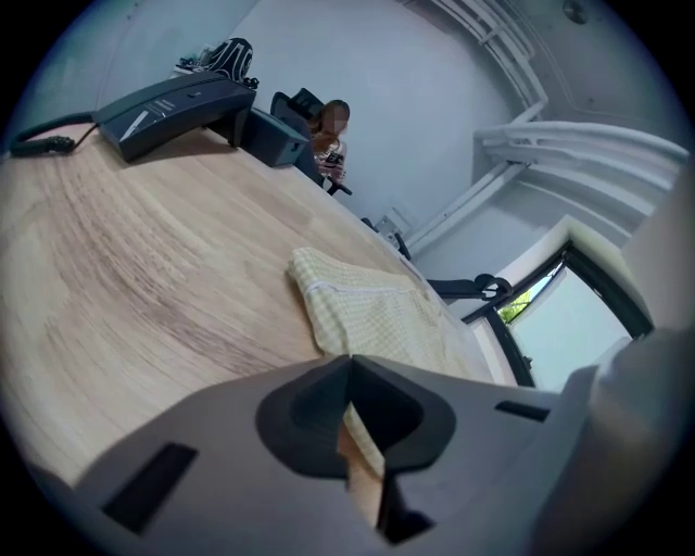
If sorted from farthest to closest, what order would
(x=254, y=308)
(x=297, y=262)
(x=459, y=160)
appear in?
(x=459, y=160) > (x=297, y=262) > (x=254, y=308)

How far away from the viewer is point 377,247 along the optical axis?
37.7cm

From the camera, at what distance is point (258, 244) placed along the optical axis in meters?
0.135

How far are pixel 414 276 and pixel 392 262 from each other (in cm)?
12.1

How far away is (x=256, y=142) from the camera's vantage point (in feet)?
0.712

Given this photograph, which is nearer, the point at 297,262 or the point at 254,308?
the point at 254,308

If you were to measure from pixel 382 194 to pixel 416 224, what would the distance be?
518 mm

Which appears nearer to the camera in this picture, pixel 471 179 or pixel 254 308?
pixel 254 308

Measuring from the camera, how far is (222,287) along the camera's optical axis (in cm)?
9.1

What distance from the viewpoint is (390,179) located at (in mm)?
1510

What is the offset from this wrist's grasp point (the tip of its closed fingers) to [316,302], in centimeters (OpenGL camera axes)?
(-3.2, 3.3, -1.2)

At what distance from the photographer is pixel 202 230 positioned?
3.94 inches

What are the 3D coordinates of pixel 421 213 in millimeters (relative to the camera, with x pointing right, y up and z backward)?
(833, 709, -1687)

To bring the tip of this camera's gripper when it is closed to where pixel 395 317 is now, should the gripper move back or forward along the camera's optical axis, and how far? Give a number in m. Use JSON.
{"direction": "forward", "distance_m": 0.102}

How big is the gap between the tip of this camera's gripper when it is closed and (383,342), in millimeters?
64

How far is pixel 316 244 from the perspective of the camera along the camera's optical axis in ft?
0.660

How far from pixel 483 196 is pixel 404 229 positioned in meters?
0.895

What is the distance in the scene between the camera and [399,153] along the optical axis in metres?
1.351

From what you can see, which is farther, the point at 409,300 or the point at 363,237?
the point at 363,237

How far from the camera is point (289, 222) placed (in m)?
0.189

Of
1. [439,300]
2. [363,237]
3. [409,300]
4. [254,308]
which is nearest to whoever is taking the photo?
[254,308]

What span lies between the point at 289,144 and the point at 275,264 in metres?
0.259

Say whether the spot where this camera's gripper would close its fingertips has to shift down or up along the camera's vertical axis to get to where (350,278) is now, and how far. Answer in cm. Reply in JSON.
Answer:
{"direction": "up", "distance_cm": 5.1}

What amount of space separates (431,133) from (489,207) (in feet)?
3.052

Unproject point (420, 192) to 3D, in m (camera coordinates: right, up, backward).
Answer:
(0.781, 0.896, -1.558)

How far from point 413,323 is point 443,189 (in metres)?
1.881

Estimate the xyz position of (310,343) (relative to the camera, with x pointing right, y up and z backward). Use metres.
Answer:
(-0.028, -0.050, -0.114)
